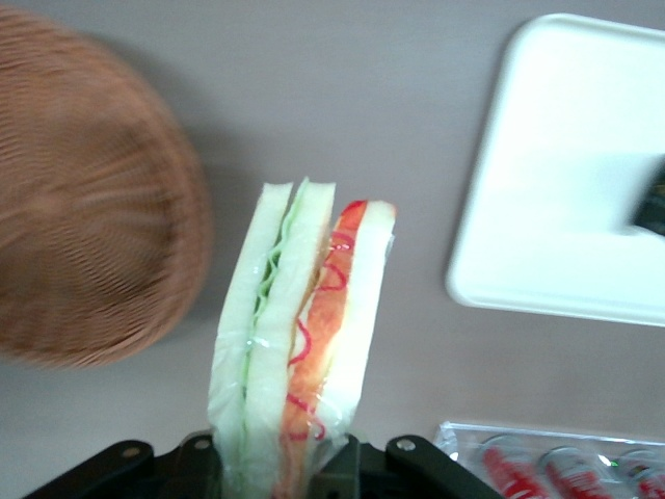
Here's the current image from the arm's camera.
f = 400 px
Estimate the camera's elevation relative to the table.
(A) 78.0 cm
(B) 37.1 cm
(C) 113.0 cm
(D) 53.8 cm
(B) 37.1 cm
